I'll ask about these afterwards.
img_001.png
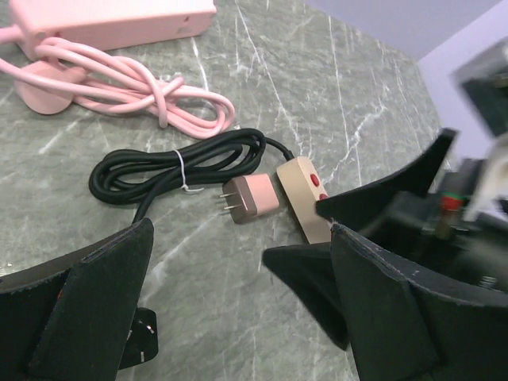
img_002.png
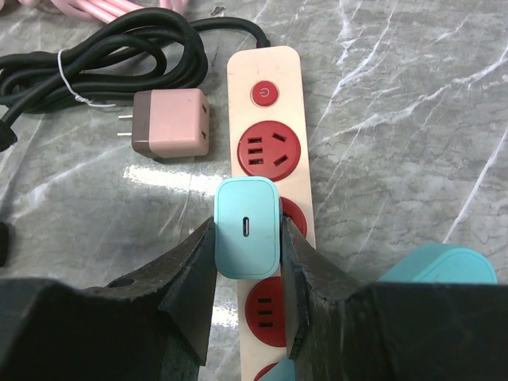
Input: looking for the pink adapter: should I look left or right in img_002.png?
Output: left
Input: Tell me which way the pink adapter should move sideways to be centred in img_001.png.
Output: right
